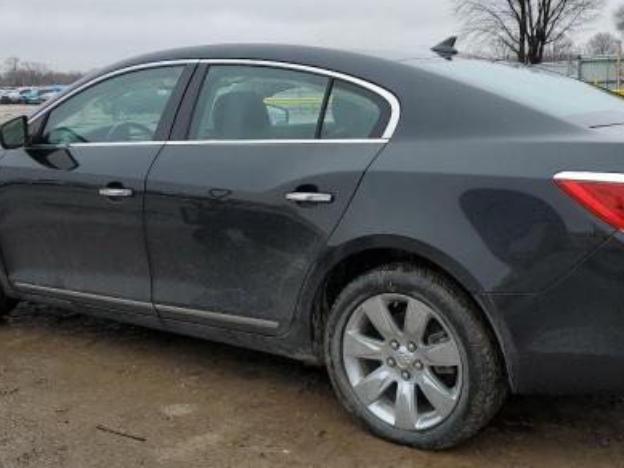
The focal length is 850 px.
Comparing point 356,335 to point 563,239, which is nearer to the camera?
point 563,239

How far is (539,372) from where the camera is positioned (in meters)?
3.02

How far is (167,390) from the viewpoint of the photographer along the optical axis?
4.07 meters

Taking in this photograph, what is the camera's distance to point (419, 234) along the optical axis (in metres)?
3.13

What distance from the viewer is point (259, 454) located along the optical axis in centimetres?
337

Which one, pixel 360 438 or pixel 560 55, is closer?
pixel 360 438

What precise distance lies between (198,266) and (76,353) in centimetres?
119

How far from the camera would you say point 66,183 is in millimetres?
4378

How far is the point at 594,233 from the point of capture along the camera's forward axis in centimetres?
283

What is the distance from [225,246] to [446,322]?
1.10 metres

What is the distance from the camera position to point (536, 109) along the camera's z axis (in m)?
3.21

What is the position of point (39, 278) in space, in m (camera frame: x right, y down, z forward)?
(-1.46, 0.24, 4.64)

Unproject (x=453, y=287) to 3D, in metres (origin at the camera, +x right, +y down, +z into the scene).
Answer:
(0.53, 0.20, 3.15)

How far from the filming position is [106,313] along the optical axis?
4400 mm

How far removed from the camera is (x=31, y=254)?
4.65m

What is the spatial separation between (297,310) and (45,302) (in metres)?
1.78

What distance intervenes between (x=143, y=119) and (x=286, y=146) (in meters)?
0.97

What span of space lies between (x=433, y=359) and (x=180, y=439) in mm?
1104

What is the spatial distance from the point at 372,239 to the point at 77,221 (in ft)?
5.85

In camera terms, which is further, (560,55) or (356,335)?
(560,55)

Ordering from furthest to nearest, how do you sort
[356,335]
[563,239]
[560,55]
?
[560,55]
[356,335]
[563,239]

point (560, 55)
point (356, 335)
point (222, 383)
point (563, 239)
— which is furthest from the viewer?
point (560, 55)

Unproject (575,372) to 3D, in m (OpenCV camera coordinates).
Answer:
(0.93, 0.49, 2.97)
